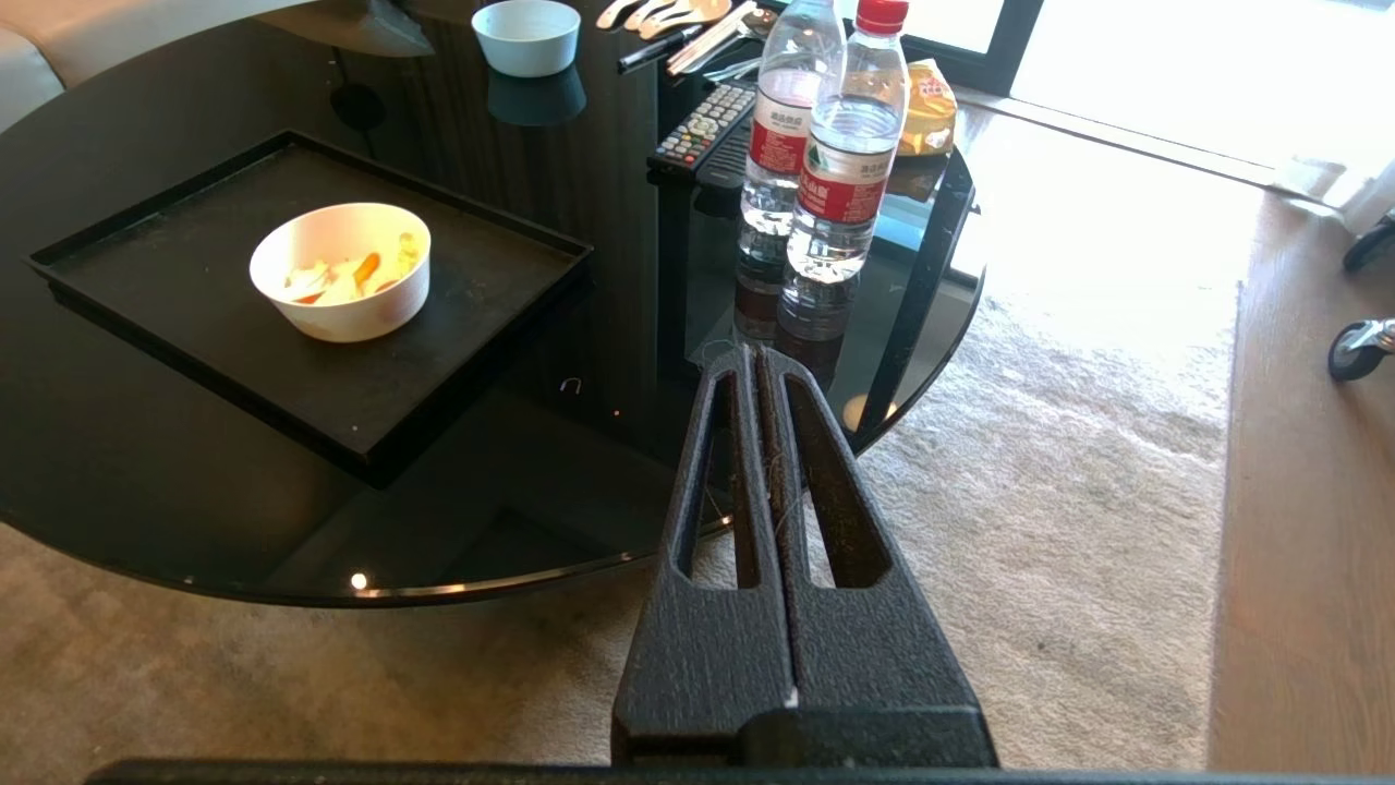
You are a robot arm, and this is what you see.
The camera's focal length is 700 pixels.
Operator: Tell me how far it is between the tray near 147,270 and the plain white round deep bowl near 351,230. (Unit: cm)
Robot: 16.5
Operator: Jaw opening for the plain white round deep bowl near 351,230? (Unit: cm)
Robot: 12.0
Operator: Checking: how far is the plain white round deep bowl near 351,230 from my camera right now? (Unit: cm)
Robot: 53.6
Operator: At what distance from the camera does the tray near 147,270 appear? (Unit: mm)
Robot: 539
